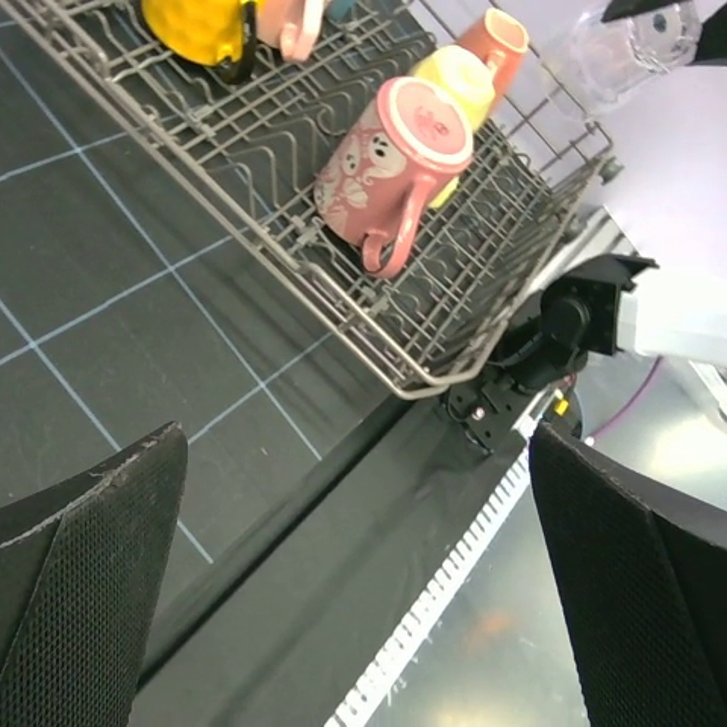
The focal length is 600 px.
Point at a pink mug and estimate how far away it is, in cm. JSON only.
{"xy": [408, 144], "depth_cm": 41.8}
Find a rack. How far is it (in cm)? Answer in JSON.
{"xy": [246, 147], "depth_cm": 50.2}
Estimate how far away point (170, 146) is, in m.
0.372
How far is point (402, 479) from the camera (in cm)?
47.2
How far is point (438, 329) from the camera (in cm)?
53.5
